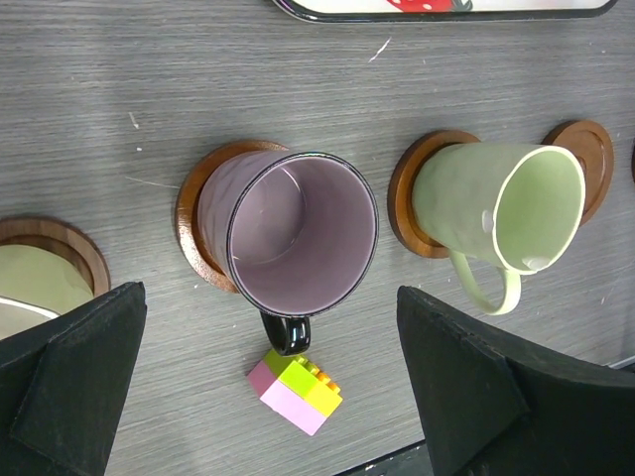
Question: Tell which is farther away: point (215, 299) or point (392, 345).
a: point (215, 299) b: point (392, 345)
Answer: b

Question: Tell which is farther away: point (198, 73) or point (630, 99).
a: point (630, 99) b: point (198, 73)
Answer: a

Question: Tell which is farther away: point (59, 276) or point (179, 250).
a: point (59, 276) b: point (179, 250)
Answer: b

Question: Find the depth of point (316, 191).
a: 29 centimeters b: 47 centimeters
Answer: a

Question: Next, the distance between point (198, 73) and point (392, 345).
a: 19 centimeters b: 28 centimeters
Answer: b

